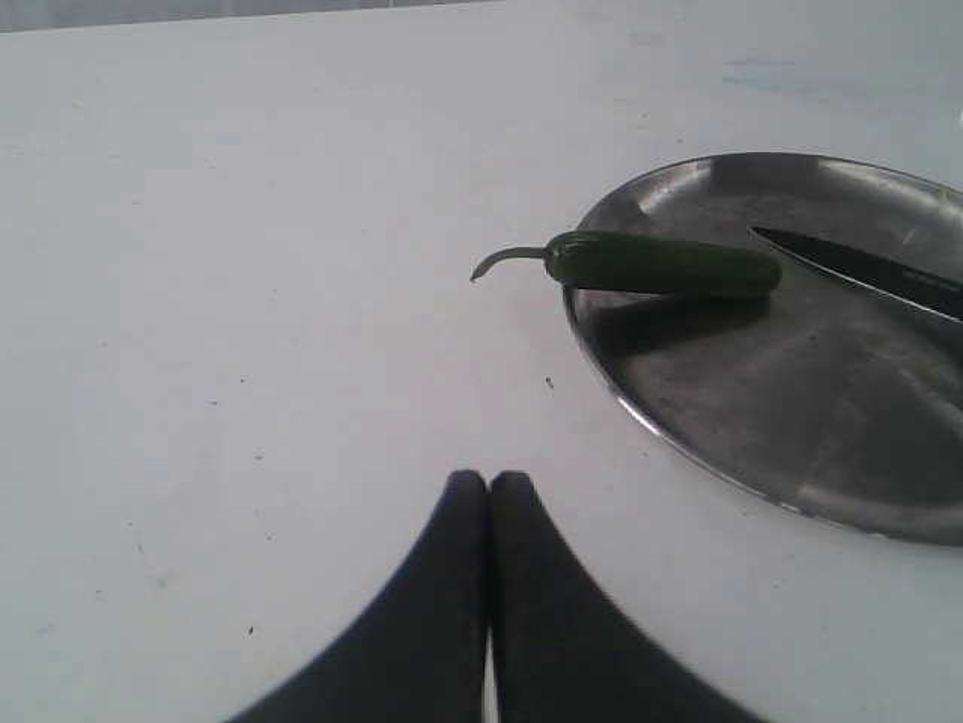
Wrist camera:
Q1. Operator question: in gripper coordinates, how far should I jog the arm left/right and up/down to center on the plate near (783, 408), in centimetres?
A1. 11.8 centimetres right; 6.0 centimetres down

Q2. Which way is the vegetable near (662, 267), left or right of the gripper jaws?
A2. Right

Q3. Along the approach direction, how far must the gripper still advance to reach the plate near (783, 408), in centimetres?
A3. ~16.2 centimetres

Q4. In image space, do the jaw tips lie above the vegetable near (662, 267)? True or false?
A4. False

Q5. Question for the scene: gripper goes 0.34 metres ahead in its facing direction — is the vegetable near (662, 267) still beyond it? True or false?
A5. False

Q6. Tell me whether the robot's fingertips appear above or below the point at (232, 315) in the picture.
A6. Below

